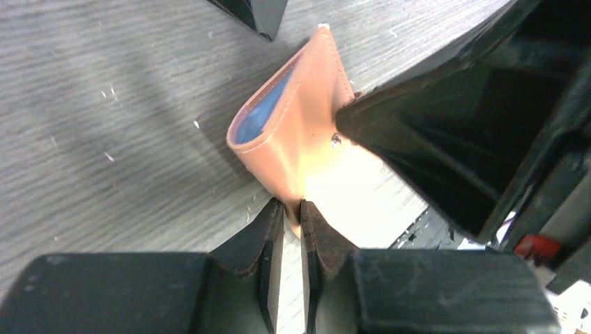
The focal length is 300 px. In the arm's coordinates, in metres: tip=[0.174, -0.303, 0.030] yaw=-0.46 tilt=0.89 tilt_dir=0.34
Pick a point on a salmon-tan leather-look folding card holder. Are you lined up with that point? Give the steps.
Salmon-tan leather-look folding card holder: at (306, 163)
Where the gripper would land if it went straight down: (289, 204)
Error right in the picture: about 0.002 m
Error up in the picture: about 0.023 m
Picture right, in the arm's axes = (cos(yaw), sin(yaw)) = (cos(-0.46), sin(-0.46)) = (0.896, -0.444)
Picture up, in the arm's axes = (-sin(yaw), cos(yaw)) = (0.444, 0.896)
Move = error right * picture right + error up * picture up = 0.002 * (0.896, -0.444) + 0.023 * (0.444, 0.896) = (0.012, 0.020) m
Goal = tip + move = (0.174, -0.303) + (0.012, 0.020) = (0.186, -0.283) m
Distance to move = sqrt(0.012^2 + 0.020^2) = 0.023 m
Lined up (within 0.02 m)? 0.023 >= 0.02, so no
